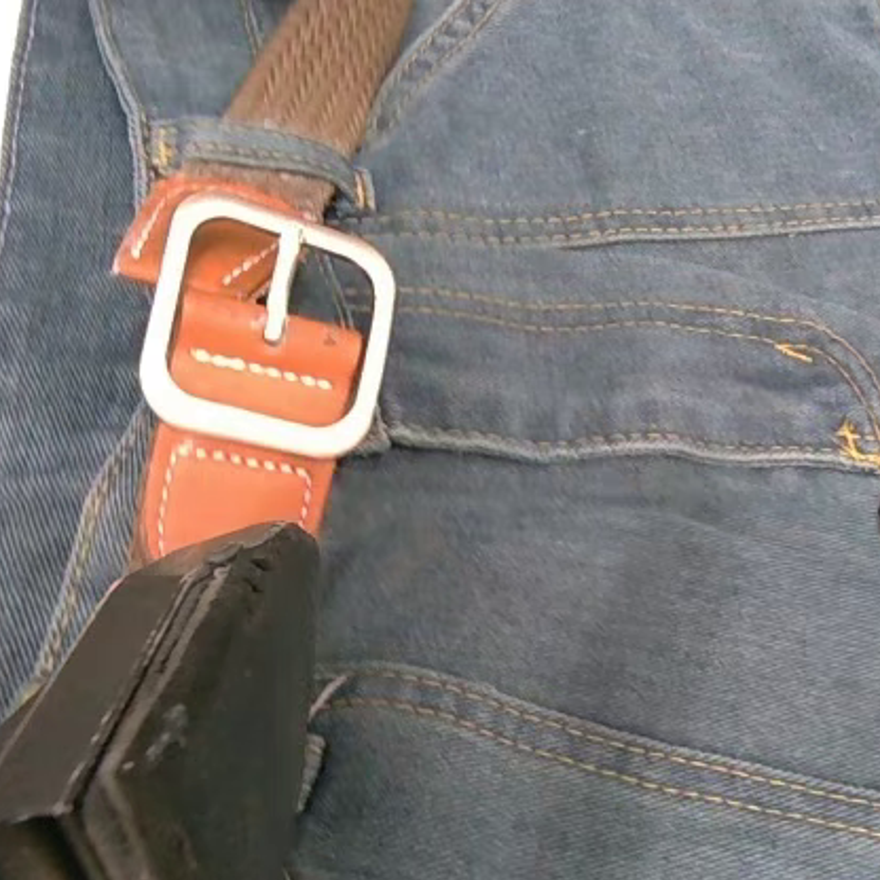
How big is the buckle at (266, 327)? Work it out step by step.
Real span ≈ 3.8 cm
Endpoints: (152, 301), (385, 354)
Span in pixels = √((385 - 152)² + (354 - 301)²) = 239 px
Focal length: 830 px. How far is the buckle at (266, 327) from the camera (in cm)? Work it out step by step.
Depth = focal length · real span / span in pixels = 830 · 3.8 / 239 = 13.2 cm
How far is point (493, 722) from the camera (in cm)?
15.7
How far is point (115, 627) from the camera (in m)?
0.07
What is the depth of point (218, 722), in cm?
6.8
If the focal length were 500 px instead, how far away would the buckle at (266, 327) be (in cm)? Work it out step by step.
Depth = focal length · real span / span in pixels = 500 · 3.8 / 239 = 7.9 cm
